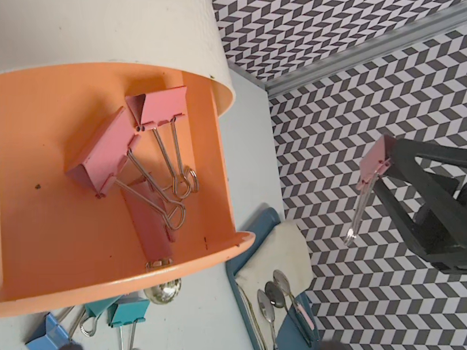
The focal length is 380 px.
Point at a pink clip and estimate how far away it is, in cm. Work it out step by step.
Location: (101, 161)
Endpoints: (84, 185), (130, 122)
Span in pixels = sqrt((130 - 84)**2 + (185 - 122)**2) = 78 px
Physical span ~ 5.2 cm
Depth = focal length * physical span / span in pixels = 380 * 5.2 / 78 = 25.3 cm
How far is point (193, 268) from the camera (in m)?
0.199
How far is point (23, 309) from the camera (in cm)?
15.9
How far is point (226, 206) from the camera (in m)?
0.315
